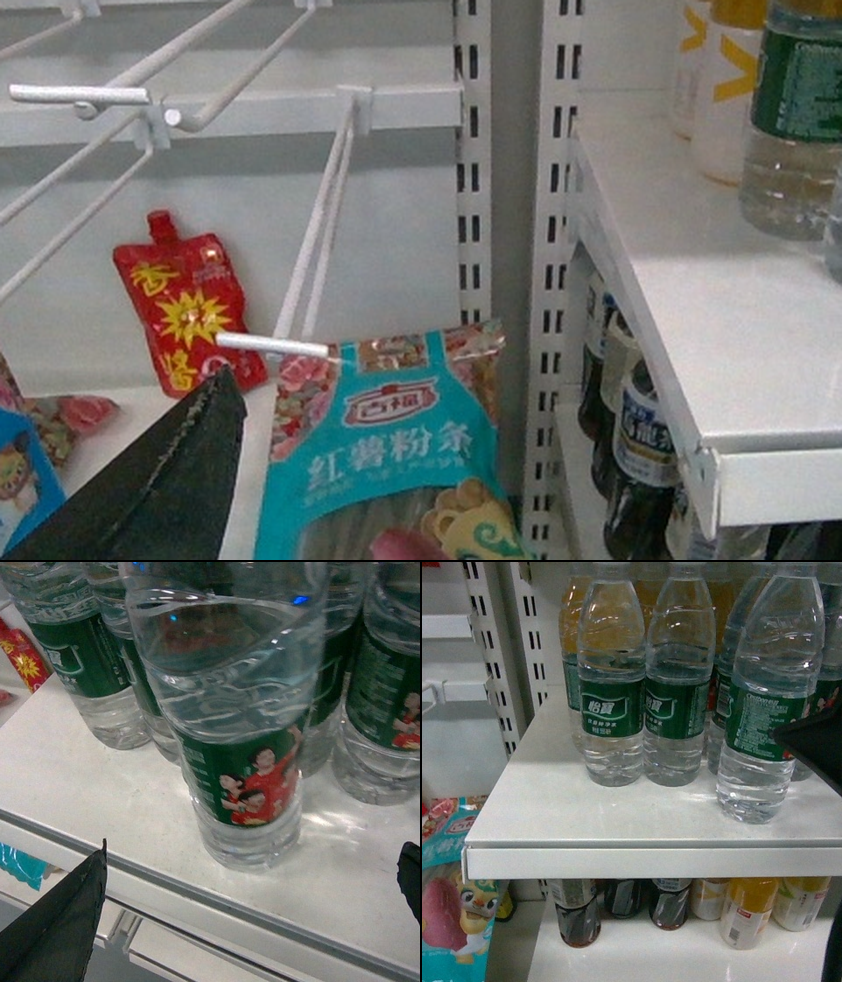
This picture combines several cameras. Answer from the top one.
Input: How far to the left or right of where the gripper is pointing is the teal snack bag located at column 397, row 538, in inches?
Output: I'd say 2.4 in to the left.
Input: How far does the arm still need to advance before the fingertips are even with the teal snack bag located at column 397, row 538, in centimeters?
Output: Close to 24.3 cm.
